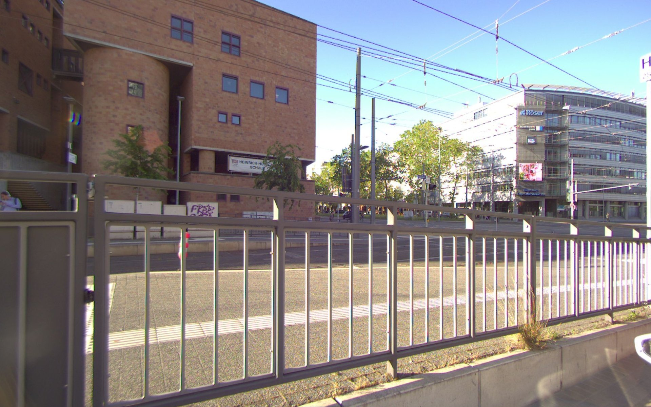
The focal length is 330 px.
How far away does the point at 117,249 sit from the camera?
9.57 meters

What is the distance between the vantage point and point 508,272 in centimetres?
630

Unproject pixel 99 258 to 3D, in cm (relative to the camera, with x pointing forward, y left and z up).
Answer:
(885, 605, -134)

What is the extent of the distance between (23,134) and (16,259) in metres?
30.3

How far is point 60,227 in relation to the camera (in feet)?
37.3

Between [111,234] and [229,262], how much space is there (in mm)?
6178

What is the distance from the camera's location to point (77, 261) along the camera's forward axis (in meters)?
8.45

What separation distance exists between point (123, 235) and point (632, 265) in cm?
1357

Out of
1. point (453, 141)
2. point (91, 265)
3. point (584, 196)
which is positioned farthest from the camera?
point (584, 196)

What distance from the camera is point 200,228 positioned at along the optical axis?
13383mm

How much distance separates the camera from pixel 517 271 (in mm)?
6447

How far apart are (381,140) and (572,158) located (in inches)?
1527

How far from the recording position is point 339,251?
10928 mm

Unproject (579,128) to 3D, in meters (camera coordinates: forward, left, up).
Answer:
(66.93, -50.38, 15.00)

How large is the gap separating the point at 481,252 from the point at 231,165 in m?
24.0

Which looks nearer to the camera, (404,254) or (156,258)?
(156,258)

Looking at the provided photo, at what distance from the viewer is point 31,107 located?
95.1ft

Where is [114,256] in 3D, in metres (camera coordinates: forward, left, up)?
(9.02, 5.77, -1.32)

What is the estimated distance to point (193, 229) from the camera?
522 inches

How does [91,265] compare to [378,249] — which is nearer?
[91,265]

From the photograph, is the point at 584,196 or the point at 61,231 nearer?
the point at 61,231

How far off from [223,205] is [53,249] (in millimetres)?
20653

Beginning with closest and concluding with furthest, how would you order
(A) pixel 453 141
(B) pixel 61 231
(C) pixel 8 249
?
(C) pixel 8 249, (B) pixel 61 231, (A) pixel 453 141
